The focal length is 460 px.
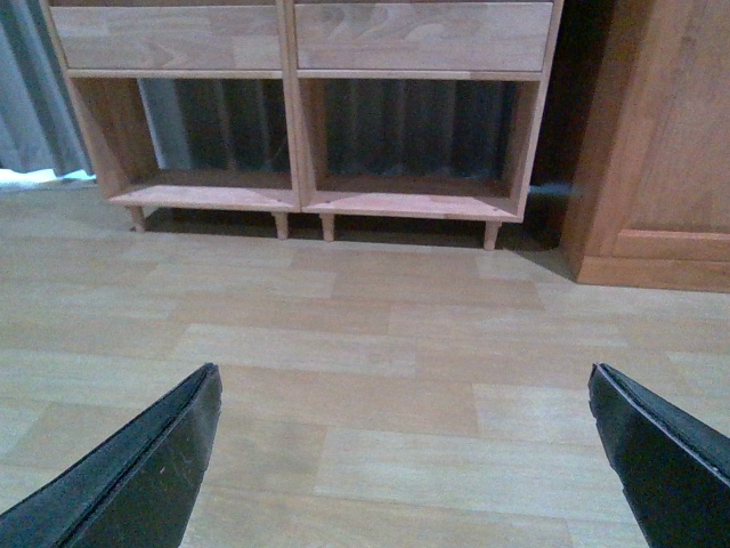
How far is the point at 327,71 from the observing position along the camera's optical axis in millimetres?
1063

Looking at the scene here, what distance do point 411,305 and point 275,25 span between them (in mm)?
699

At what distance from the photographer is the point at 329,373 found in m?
0.837

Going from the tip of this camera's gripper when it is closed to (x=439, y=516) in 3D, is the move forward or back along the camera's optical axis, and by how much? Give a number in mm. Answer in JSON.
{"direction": "forward", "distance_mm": 509}

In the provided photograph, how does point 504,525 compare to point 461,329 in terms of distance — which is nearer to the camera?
point 504,525

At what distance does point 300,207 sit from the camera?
1.270 metres

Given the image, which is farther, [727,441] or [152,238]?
[152,238]

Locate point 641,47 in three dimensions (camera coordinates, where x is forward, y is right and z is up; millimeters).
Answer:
(846, 521, 436)

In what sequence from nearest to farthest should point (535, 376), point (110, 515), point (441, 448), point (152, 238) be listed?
1. point (110, 515)
2. point (441, 448)
3. point (535, 376)
4. point (152, 238)

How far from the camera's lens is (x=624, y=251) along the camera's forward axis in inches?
41.86

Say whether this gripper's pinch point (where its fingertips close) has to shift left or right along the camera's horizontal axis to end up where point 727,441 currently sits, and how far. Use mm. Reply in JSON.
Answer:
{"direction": "right", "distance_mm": 51}

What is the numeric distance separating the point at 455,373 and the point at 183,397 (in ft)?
2.596

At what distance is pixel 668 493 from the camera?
0.078 metres

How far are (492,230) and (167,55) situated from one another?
0.921 metres

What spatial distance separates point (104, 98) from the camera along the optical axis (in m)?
1.256

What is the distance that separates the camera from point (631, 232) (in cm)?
104.1

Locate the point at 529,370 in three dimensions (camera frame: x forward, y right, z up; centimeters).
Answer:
(84.3, 30.7, -17.1)

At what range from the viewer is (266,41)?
1038mm

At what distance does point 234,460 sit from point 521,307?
2.170 ft

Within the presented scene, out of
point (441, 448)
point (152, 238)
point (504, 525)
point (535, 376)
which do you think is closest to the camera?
point (504, 525)

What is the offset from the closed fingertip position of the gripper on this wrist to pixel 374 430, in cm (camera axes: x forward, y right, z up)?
(62.8, 0.8, -22.2)

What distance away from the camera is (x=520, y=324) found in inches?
37.42

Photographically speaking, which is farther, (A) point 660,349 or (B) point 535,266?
(B) point 535,266

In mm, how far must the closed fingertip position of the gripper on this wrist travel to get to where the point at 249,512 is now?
614

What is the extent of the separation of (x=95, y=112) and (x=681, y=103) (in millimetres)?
1417

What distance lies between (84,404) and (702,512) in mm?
892

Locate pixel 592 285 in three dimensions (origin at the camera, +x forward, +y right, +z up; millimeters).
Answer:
(1057, 533, -17)
